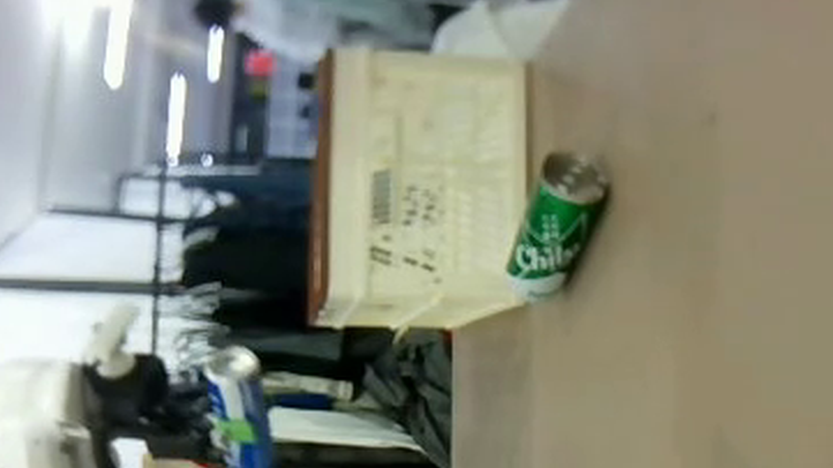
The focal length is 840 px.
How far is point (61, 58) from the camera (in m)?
3.904
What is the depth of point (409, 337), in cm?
197.0
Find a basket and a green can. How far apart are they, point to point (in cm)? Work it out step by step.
Basket: pixel (425, 130), depth ≈ 81.0 cm
Green can: pixel (568, 199), depth ≈ 60.9 cm
Gap across the image ≈ 13.2 cm
Depth gap = 81.0 - 60.9 = 20.1 cm
Distance = √(gap across the image² + depth gap²) = √(13.2² + 20.1²) = 24.0 cm
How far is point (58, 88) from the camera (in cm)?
390.9
